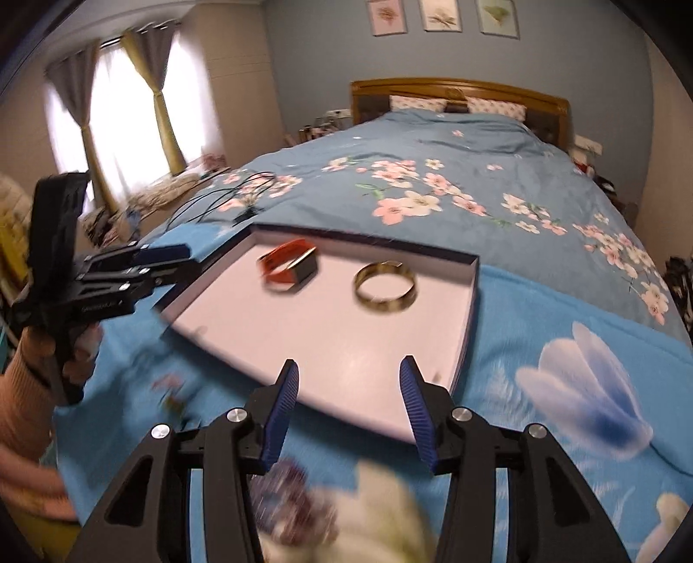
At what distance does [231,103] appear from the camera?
181.0cm

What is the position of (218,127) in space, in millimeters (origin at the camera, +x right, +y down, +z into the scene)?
(-1187, -1572, 1844)

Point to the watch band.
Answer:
(289, 266)

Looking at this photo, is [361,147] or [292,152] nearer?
[361,147]

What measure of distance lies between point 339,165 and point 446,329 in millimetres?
739

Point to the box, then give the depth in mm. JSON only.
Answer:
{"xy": [470, 312], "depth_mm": 194}

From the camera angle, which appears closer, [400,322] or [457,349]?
[457,349]

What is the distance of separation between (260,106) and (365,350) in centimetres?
290.9

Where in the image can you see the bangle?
(386, 287)

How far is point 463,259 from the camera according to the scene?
0.24m

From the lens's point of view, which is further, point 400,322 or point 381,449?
point 400,322

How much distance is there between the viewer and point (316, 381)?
0.20 metres

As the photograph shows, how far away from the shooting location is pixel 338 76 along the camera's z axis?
5.946ft

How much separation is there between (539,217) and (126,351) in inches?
34.29

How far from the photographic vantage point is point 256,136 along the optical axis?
2.23 meters

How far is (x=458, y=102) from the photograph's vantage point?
1431 mm

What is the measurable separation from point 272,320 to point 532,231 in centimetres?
54.6

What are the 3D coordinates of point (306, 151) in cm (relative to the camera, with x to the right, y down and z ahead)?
(-20.5, -73.3, 115.6)

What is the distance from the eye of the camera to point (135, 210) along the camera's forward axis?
153.6 centimetres

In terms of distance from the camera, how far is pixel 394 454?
0.15 meters
